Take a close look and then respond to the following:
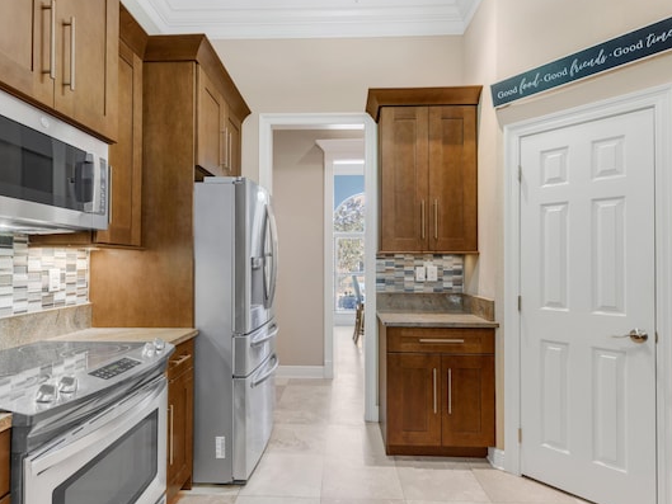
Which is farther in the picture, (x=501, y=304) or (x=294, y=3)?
(x=294, y=3)

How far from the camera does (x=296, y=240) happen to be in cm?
488

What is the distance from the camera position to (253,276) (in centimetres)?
257

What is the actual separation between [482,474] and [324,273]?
2.60 m

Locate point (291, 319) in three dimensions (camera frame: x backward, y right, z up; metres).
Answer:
(-4.81, -0.49, -0.74)

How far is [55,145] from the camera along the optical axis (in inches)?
60.9

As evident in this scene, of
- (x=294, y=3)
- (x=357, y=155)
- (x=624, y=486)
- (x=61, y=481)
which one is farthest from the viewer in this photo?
(x=357, y=155)

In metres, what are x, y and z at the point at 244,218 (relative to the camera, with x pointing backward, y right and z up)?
(-2.49, -0.52, 0.19)

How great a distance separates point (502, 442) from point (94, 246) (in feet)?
8.64

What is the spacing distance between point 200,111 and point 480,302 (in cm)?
223

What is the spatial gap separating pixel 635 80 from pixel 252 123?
2.64 m

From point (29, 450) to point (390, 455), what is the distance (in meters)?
2.30

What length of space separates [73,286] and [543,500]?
2837 mm

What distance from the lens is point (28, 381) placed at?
1.34 meters

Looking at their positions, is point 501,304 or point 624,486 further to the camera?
point 501,304

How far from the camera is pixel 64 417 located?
1.21 metres

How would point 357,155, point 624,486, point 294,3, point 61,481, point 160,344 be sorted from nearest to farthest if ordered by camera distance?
point 61,481
point 160,344
point 624,486
point 294,3
point 357,155

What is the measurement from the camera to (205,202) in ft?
8.18

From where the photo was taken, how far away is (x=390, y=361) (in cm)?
293

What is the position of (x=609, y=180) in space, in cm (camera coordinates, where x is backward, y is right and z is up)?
(-239, 145, 38)

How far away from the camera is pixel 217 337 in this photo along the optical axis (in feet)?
8.12

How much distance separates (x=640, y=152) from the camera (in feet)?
7.49

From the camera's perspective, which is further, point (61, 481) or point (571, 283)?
point (571, 283)
